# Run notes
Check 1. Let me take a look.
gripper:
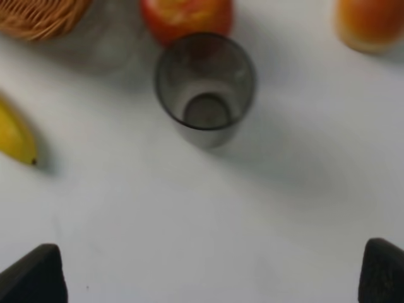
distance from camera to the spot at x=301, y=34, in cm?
38.3

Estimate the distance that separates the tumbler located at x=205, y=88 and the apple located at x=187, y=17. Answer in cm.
6.6

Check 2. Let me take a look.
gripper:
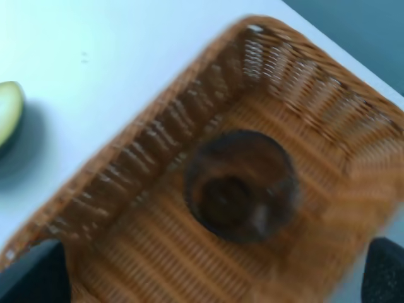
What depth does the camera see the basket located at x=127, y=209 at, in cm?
33.1

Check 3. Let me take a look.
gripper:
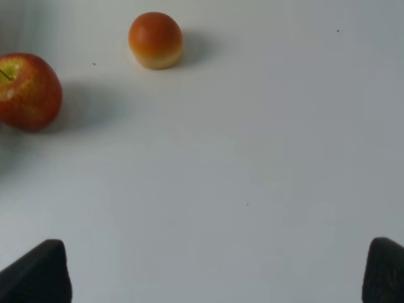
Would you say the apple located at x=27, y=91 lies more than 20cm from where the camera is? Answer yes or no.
Yes

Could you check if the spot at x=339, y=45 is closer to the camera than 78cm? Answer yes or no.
Yes

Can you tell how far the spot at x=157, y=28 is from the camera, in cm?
45.2

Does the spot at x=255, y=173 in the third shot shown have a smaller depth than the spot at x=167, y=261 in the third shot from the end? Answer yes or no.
No

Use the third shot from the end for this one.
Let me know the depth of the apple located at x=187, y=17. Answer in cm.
31.0

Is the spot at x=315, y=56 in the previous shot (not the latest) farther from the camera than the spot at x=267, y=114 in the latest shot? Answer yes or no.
No

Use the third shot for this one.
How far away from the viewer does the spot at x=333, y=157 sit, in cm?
42.4

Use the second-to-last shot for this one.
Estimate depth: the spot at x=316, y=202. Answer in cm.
34.2

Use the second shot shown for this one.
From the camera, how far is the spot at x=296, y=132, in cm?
35.1

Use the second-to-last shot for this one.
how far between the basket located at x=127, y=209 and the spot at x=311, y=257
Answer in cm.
15.7

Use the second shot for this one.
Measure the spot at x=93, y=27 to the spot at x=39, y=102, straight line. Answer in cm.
9.1

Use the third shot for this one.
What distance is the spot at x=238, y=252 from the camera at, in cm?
37.5

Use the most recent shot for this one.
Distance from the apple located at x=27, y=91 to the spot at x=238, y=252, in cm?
26.6

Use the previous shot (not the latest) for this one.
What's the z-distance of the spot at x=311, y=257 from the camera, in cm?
30.6

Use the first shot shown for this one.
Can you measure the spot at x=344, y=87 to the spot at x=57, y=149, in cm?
27.7

